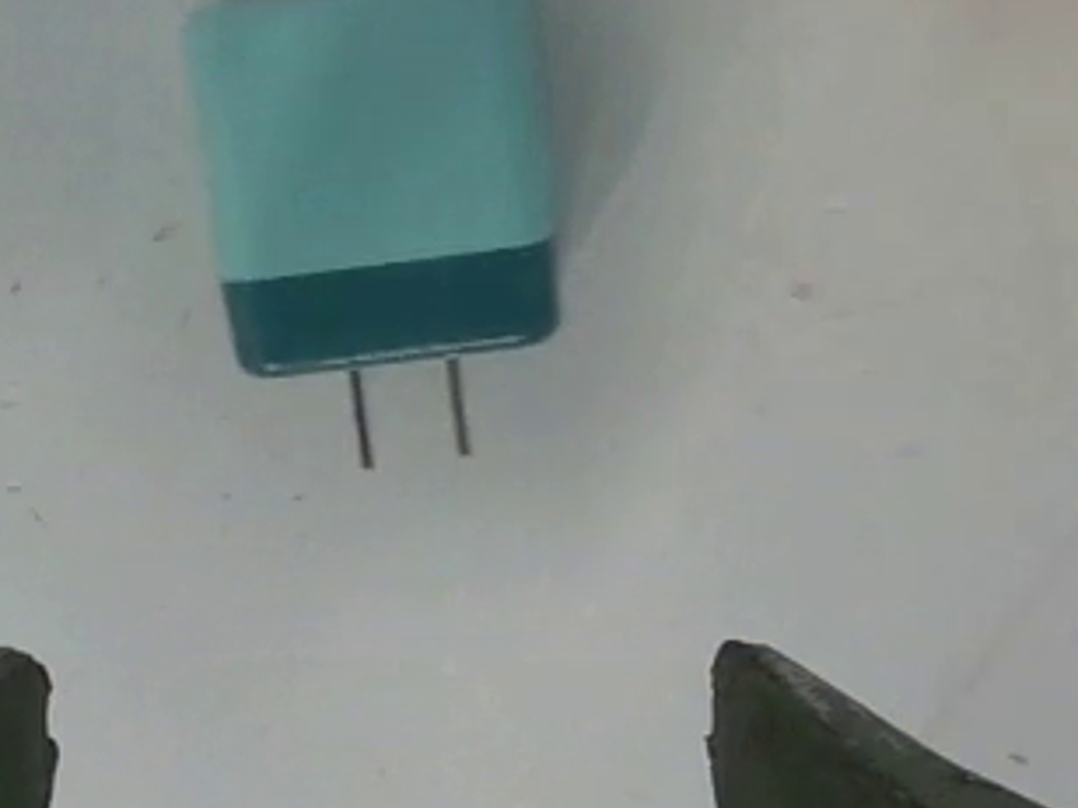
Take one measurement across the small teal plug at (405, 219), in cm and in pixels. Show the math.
Real size ≈ 4.1 cm
Edge pixels: (215, 245), (551, 200)
Size in the image = √((551 - 215)² + (245 - 200)²) = 339 px
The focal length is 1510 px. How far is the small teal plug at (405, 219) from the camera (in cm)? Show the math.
Depth = focal length × real size / size in the image = 1510 × 4.1 / 339 = 18.3 cm
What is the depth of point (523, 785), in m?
0.237
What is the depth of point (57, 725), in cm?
23.5
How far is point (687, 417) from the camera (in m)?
0.215
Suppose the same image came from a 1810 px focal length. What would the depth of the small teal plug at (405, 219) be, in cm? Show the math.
Depth = focal length × real size / size in the image = 1810 × 4.1 / 339 = 21.9 cm
